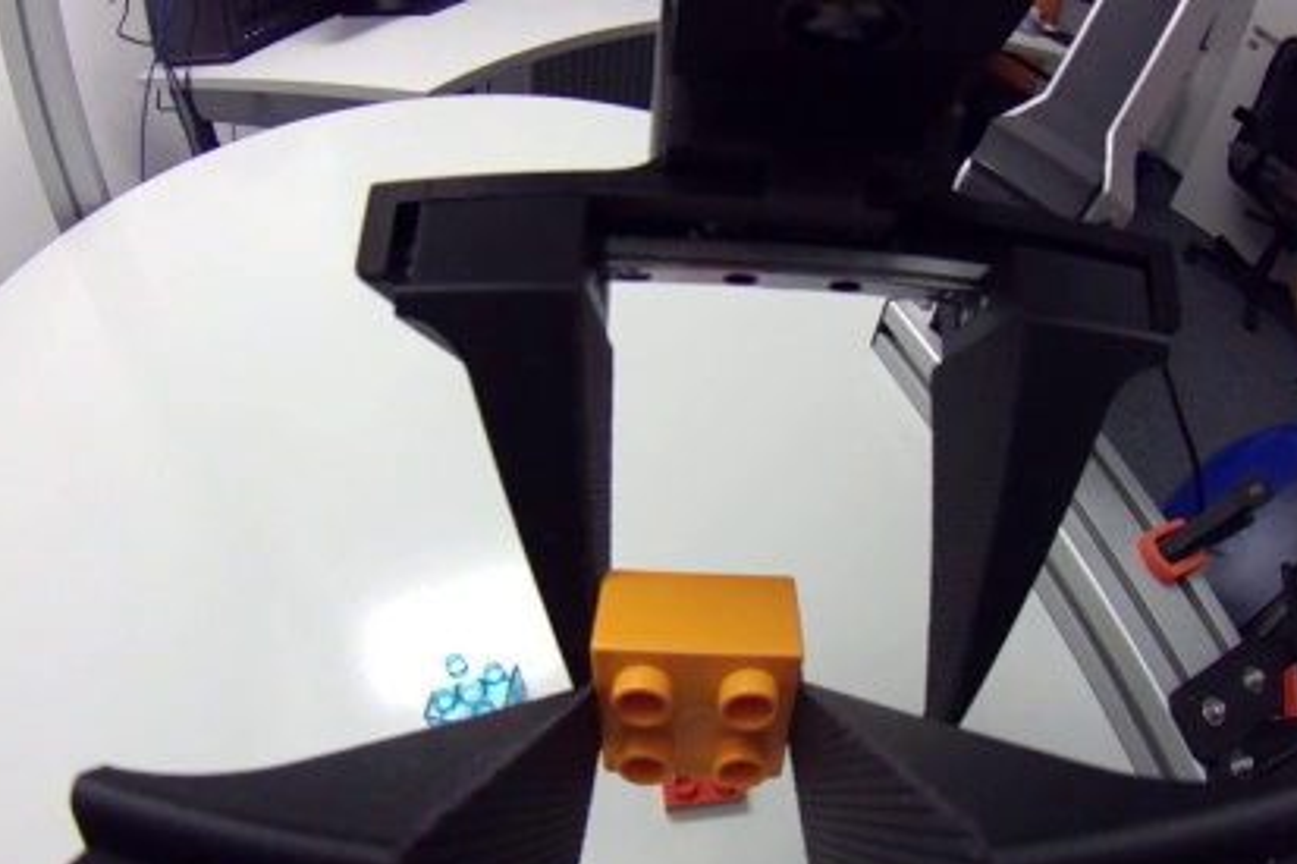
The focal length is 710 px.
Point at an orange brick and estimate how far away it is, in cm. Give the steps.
Pixel: (698, 655)
Endpoints: (590, 676), (794, 683)
Apparent size = sqrt((794 - 590)^2 + (683 - 676)^2) = 204 px
True size: about 3.2 cm
Distance from the camera = focal length * true size / apparent size = 710 * 3.2 / 204 = 11.1 cm
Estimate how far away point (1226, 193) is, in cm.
218.4
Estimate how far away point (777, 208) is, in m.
0.11
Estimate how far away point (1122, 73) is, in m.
0.22
